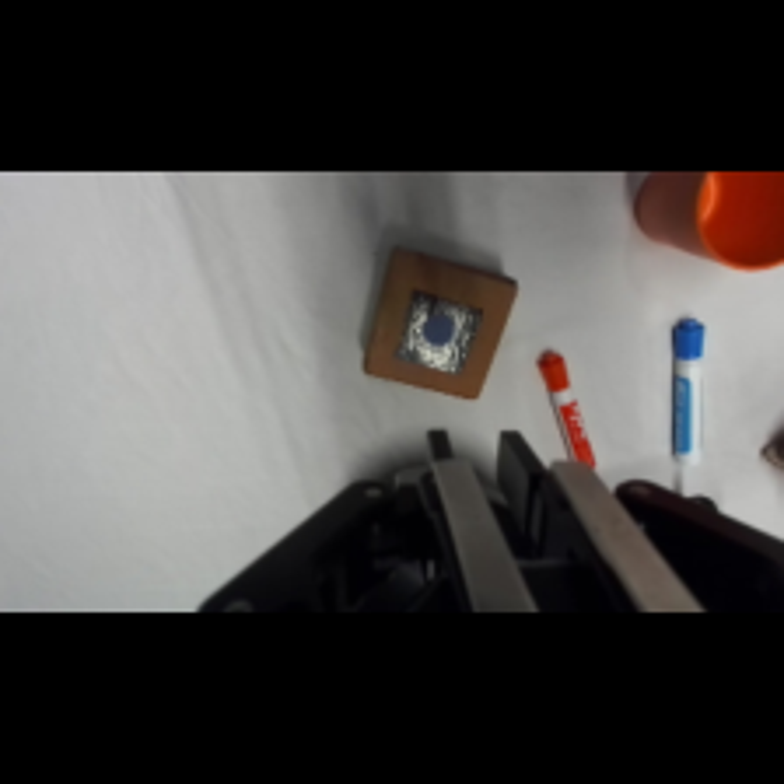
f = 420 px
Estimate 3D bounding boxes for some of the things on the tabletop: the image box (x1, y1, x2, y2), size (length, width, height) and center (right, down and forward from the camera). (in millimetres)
blue marker: [676, 318, 704, 466], [119, 20, 16], [239, 0, 343] mm

